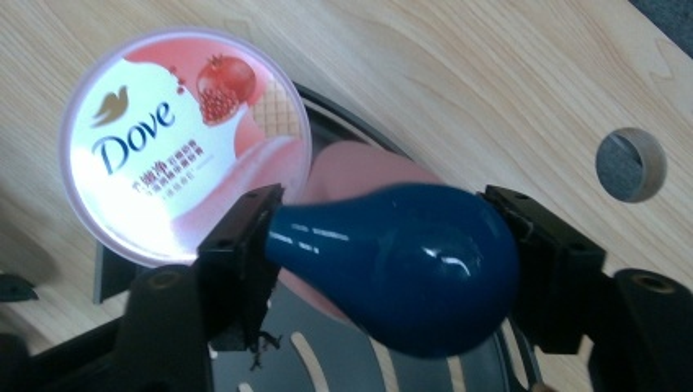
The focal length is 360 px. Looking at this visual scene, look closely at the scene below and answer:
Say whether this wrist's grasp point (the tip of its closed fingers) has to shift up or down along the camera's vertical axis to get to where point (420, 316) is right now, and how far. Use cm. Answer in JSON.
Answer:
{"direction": "down", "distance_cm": 1.7}

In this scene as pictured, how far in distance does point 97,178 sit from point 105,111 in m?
0.026

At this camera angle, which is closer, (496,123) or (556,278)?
(556,278)

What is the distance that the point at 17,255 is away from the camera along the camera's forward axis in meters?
0.196

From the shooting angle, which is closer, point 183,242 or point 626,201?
point 183,242

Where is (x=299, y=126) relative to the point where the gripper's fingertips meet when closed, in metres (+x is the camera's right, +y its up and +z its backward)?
(-0.027, 0.034, -0.029)

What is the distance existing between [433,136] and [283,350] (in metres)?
0.157

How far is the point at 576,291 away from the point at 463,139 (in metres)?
0.164

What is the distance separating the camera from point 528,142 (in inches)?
8.90

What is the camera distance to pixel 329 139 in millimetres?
212

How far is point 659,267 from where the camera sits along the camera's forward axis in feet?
0.753

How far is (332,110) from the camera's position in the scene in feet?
0.590

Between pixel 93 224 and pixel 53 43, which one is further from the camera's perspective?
pixel 53 43

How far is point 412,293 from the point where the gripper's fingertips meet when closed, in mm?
46

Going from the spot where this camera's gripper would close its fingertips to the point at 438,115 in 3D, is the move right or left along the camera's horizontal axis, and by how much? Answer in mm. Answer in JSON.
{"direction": "right", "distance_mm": 49}

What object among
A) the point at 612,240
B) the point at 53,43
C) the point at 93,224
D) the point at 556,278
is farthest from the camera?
the point at 612,240

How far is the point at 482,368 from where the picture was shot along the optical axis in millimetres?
213

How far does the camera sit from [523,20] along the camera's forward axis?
230 mm

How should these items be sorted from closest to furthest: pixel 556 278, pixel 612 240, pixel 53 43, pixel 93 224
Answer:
pixel 556 278, pixel 93 224, pixel 53 43, pixel 612 240

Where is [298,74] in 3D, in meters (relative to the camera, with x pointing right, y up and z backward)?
(-0.029, 0.074, -0.216)

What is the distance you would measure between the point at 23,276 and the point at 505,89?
1.000ft

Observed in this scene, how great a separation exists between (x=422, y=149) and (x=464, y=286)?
16.1cm

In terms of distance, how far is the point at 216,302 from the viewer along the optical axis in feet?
0.240

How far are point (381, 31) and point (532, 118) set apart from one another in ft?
0.364

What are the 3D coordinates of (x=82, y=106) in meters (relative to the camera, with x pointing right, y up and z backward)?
(-0.101, 0.034, -0.135)

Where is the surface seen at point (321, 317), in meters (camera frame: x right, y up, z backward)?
(-0.014, -0.072, -0.208)

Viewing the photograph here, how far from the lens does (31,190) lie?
0.199 metres
